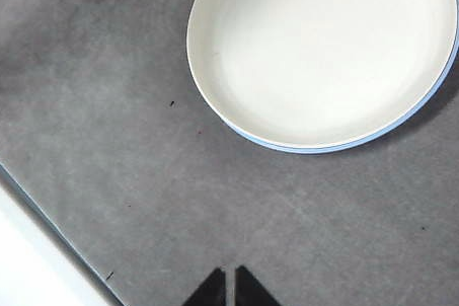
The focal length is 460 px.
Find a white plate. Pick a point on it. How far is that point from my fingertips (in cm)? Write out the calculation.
Where the fingertips would meet: pixel (231, 282), depth ≈ 12.3 cm
White plate: pixel (324, 32), depth ≈ 37.4 cm
Forward = object depth - fingertip depth = 37.4 - 12.3 = 25.1 cm
Right of the fingertips ≈ 7.8 cm
Down from the fingertips ≈ -14.4 cm
Total distance = √(forward² + right² + down²) = √(25.1² + 7.8² + (-14.4)²) = 30.0 cm
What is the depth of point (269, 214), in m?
0.348
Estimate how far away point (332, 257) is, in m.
0.322
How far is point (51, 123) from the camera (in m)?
0.447
